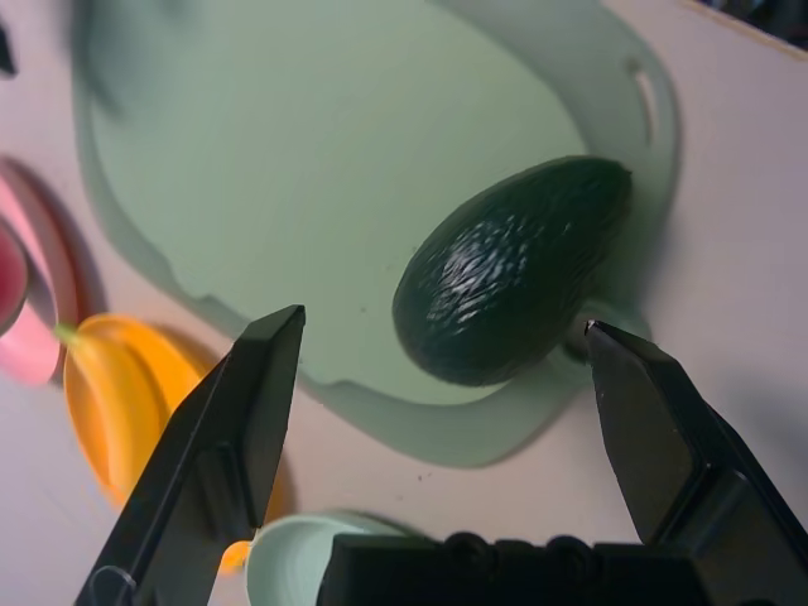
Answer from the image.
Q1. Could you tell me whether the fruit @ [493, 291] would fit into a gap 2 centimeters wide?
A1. no

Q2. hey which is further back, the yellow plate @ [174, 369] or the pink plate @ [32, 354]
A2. pink plate

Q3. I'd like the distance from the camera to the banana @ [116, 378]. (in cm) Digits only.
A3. 33.0

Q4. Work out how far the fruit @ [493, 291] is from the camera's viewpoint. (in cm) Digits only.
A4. 14.4

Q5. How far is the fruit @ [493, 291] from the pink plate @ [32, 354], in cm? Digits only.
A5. 43.8

